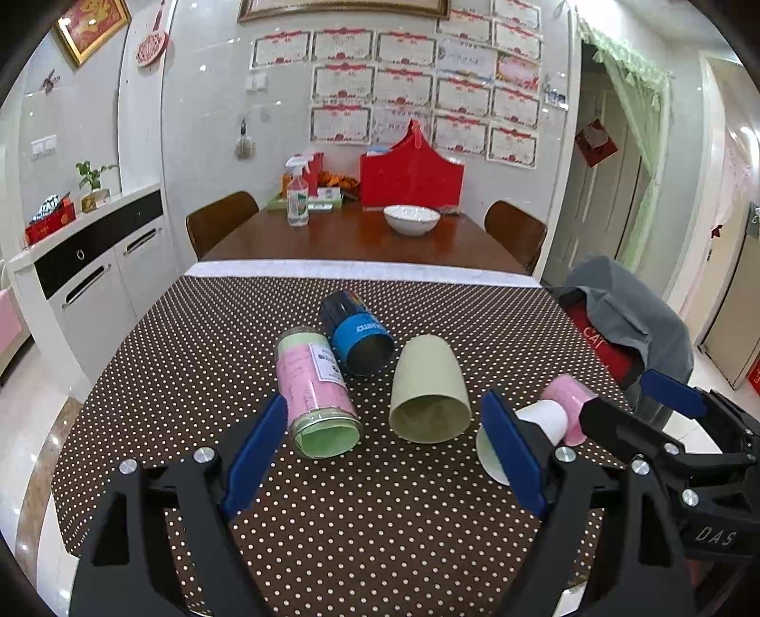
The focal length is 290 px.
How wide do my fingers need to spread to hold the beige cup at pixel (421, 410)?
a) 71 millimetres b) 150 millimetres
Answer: a)
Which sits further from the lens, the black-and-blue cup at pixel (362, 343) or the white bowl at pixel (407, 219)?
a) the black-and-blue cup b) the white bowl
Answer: b)
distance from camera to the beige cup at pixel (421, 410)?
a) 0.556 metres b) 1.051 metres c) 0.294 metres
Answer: c)
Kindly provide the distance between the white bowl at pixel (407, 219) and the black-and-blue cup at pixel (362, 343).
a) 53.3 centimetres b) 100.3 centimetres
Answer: a)
